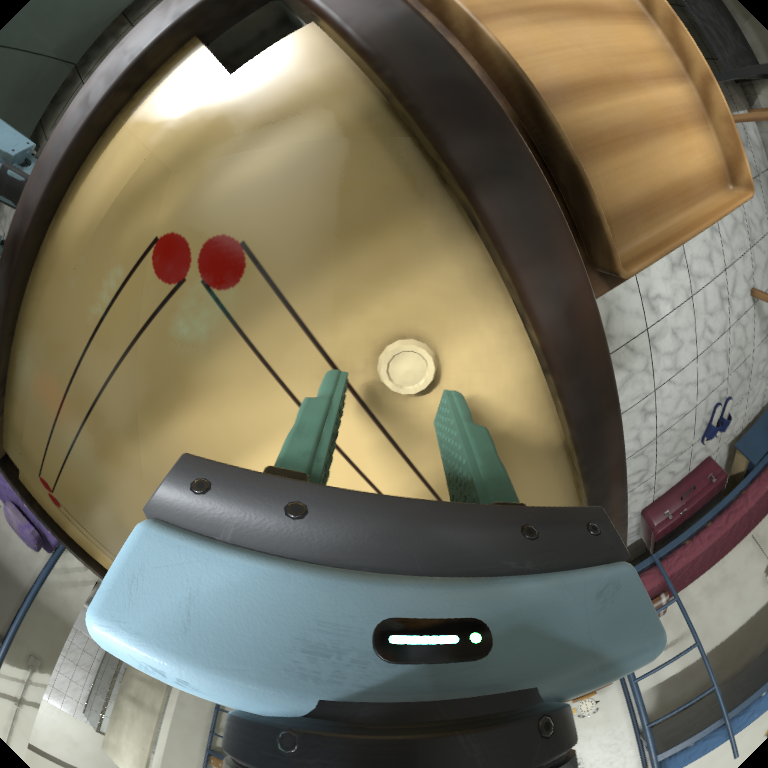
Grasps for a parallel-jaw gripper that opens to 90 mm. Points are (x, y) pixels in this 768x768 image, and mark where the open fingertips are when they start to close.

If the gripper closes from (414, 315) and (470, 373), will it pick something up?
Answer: No

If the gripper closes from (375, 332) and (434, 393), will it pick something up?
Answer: Yes

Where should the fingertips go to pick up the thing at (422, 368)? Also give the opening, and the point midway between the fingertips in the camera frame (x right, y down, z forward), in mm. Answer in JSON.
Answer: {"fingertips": [[357, 371], [456, 356]], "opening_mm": 53, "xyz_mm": [12, -11, 165]}

